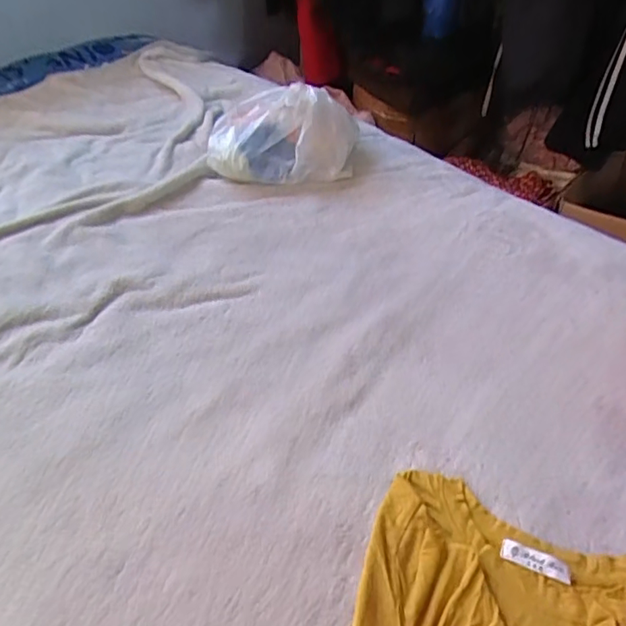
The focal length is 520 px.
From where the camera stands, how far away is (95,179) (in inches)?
32.53

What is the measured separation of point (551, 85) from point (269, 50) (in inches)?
30.02

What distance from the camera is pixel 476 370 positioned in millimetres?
603

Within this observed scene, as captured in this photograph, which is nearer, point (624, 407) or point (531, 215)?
point (624, 407)

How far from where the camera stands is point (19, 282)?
2.173 ft

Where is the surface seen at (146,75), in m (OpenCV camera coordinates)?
(-0.330, -0.469, 1.036)

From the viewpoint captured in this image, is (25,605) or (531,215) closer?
(25,605)

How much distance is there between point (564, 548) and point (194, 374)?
15.55 inches

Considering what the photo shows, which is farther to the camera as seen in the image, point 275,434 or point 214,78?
point 214,78

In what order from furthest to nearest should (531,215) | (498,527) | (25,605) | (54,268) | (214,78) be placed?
1. (214,78)
2. (531,215)
3. (54,268)
4. (498,527)
5. (25,605)

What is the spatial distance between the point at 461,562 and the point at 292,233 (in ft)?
1.627

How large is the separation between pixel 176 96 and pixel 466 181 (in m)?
0.572

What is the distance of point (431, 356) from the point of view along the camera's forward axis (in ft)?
2.024

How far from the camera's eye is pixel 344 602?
420mm

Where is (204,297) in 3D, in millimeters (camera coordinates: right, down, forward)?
(-139, -19, 667)

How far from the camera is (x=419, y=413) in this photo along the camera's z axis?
0.557 meters

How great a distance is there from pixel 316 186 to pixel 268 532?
0.557 meters

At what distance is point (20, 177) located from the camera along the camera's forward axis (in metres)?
0.817

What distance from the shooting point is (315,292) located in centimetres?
68.6

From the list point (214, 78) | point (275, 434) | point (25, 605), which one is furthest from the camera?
point (214, 78)

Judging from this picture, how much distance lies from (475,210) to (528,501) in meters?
0.485

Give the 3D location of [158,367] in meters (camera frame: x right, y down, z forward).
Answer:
(-0.172, 0.061, 0.585)

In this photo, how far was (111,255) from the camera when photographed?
2.330 ft
